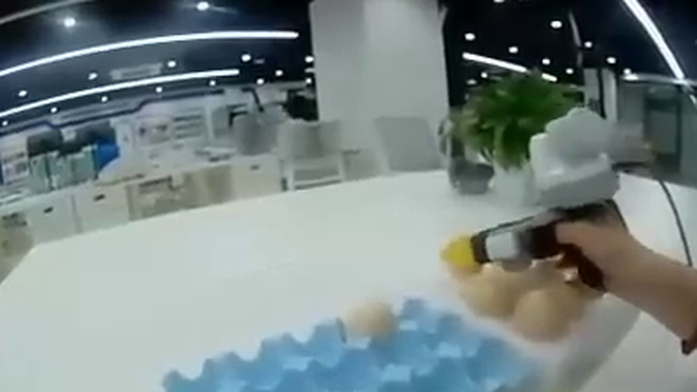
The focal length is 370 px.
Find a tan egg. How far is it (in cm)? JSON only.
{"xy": [369, 320], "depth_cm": 28.4}
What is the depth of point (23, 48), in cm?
307.0
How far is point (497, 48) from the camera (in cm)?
411.1
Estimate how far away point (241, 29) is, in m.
4.34
